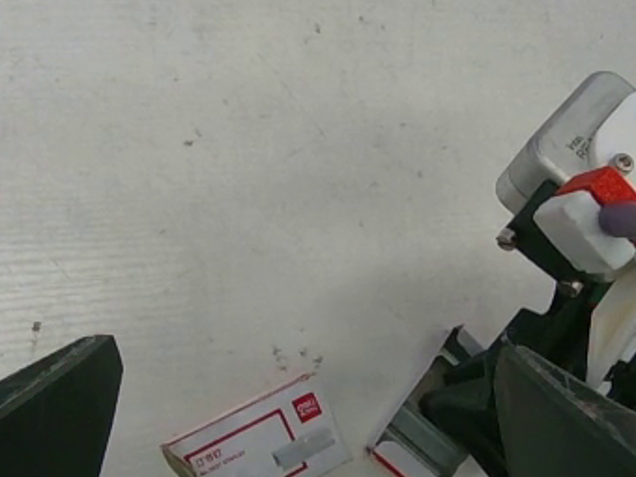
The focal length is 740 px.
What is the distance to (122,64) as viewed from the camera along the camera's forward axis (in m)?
0.313

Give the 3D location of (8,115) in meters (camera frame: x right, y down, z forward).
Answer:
(-0.122, -0.049, 0.293)

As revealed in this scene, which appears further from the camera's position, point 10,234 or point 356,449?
point 356,449

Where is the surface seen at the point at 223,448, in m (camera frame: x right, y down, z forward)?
(-0.037, 0.081, 0.282)

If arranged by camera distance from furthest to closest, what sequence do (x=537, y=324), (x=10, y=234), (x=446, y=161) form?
(x=446, y=161)
(x=10, y=234)
(x=537, y=324)

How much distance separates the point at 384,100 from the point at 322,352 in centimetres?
12.3

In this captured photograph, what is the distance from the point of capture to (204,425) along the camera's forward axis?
29.2 cm

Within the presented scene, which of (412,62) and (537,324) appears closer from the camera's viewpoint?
(537,324)

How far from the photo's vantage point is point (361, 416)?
31.5cm

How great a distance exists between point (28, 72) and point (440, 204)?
18.8 cm

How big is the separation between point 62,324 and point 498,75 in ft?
0.790

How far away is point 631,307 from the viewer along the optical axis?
189 mm

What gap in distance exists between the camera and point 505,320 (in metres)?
0.348

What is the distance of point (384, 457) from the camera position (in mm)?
305

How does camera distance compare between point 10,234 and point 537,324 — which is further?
point 10,234

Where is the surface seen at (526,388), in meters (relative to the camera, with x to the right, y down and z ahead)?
(0.036, 0.026, 0.125)

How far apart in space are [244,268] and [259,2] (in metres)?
0.123

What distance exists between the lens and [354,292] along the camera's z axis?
326 millimetres

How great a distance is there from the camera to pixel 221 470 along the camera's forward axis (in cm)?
28.0

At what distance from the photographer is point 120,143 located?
1.004 ft

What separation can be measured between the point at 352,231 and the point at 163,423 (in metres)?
0.116

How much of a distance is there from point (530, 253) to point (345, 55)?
7.22 inches

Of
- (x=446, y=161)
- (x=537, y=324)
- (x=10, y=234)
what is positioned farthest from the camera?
(x=446, y=161)
